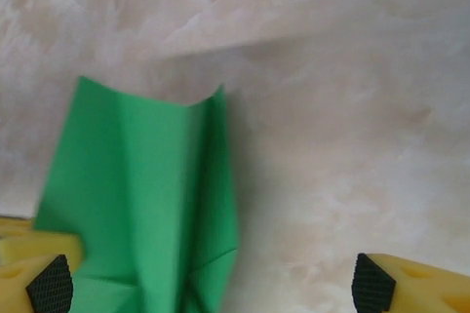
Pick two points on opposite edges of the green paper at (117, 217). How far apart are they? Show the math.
True size ≈ 9.8 cm
Edge pixels: (36, 217), (235, 217)
Apparent size = 235 − 36 = 199 px
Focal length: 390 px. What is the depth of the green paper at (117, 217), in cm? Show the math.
Depth = focal length × true size ÷ apparent size = 390 × 9.8 ÷ 199 = 19.2 cm
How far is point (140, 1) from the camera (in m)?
0.29
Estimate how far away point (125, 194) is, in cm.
19.2
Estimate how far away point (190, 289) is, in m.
0.20
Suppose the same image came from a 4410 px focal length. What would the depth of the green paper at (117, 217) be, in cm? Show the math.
Depth = focal length × true size ÷ apparent size = 4410 × 9.8 ÷ 199 = 217.2 cm
